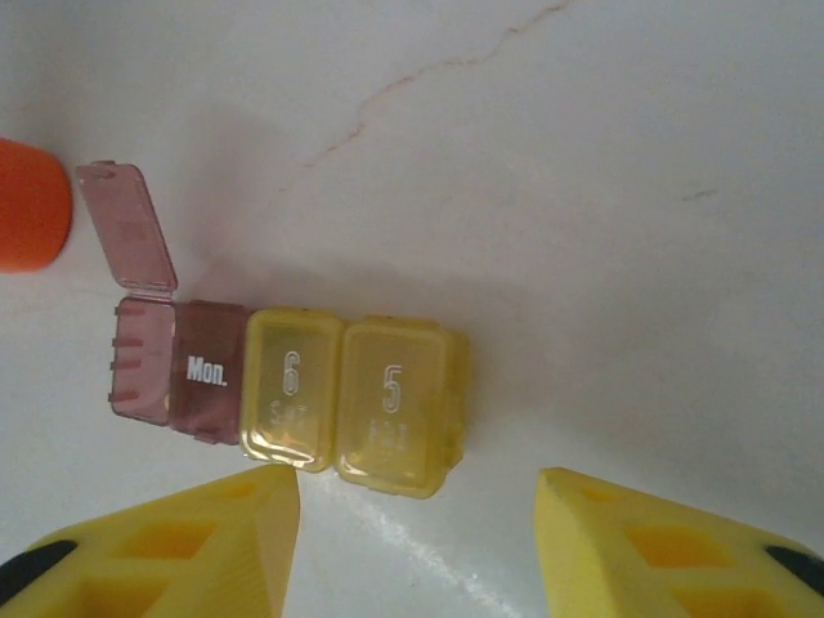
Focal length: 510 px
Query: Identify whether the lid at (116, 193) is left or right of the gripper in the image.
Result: Left.
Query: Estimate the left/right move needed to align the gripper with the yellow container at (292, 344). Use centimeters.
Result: Left by 3.2 centimetres.
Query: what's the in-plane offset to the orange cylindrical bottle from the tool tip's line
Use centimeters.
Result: Left by 14.6 centimetres; up by 2.8 centimetres.
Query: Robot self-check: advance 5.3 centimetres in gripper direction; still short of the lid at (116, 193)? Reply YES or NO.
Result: YES.
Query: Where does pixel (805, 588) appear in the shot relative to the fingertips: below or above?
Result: Below.
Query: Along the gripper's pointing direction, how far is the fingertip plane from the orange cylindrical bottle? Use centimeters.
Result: 12.2 centimetres.
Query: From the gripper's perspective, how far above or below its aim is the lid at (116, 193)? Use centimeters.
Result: Up by 3.7 centimetres.
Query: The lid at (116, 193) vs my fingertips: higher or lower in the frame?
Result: Higher.
